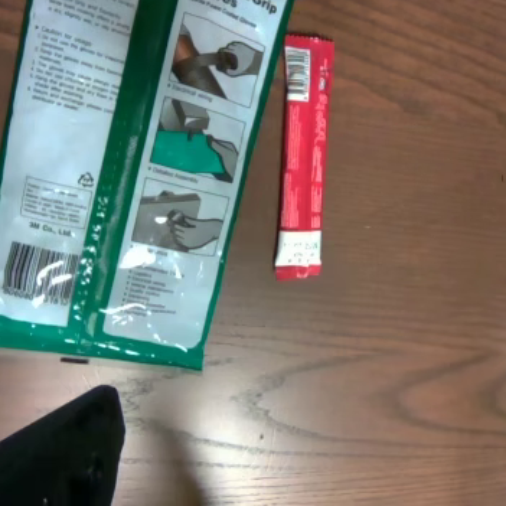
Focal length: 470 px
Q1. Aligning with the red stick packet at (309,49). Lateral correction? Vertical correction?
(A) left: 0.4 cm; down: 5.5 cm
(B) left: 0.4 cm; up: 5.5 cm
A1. (B)

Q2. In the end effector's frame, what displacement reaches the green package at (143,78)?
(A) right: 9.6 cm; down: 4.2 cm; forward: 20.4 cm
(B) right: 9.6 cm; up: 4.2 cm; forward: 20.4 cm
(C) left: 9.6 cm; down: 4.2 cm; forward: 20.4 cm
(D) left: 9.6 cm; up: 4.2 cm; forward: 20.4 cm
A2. (D)

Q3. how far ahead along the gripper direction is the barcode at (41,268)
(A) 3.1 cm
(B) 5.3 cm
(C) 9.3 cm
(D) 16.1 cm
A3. (D)

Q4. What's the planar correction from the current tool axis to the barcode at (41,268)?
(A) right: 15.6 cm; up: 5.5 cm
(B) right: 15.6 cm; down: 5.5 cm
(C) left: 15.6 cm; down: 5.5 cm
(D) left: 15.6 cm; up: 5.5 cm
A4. (C)

